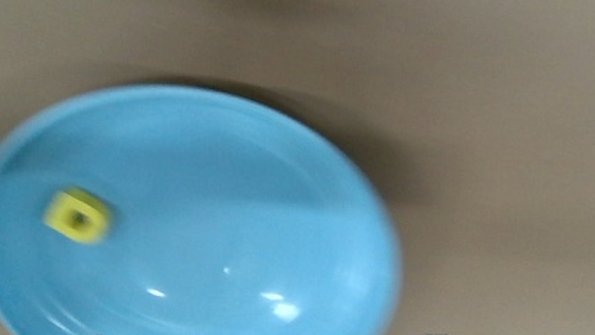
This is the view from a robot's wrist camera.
Jaw opening for the yellow loop-and-stem letter near 74,217? Give it in mm. A rough figure will do. Number only.
Answer: 29
What is the distance between the camera and the yellow loop-and-stem letter near 74,217? Give it in mm. A rough figure will do. Number only.
Answer: 261
